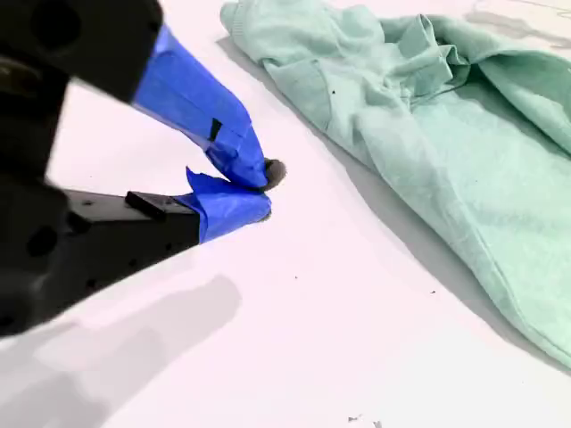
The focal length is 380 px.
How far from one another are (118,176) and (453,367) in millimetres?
166

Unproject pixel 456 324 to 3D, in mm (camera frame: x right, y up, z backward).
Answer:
(55, -47, -142)

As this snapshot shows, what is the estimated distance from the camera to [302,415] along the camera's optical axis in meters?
0.119

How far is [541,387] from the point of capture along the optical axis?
0.420ft

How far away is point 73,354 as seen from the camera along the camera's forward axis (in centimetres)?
12.9

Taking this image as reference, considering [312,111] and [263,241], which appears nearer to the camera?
[263,241]

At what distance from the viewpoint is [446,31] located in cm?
22.4

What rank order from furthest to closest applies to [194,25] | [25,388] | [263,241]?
[194,25] → [263,241] → [25,388]

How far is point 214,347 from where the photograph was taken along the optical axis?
0.433 ft

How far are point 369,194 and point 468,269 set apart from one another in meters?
0.057

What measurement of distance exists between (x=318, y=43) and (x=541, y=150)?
137 millimetres

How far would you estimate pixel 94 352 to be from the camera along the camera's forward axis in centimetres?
12.9

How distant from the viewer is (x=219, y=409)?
119mm

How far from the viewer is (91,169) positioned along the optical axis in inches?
7.33

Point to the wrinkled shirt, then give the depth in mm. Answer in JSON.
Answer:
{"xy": [428, 107], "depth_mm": 223}

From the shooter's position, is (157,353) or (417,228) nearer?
(157,353)

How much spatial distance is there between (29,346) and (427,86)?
0.724ft

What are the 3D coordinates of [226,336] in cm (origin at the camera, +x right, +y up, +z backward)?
(-2.8, -5.0, -13.5)
